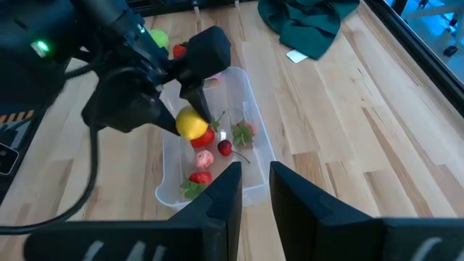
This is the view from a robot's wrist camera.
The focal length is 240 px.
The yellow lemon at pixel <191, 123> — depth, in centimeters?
The camera is 29.8 cm from the yellow lemon at pixel <191, 123>.
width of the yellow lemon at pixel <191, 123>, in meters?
0.040 m
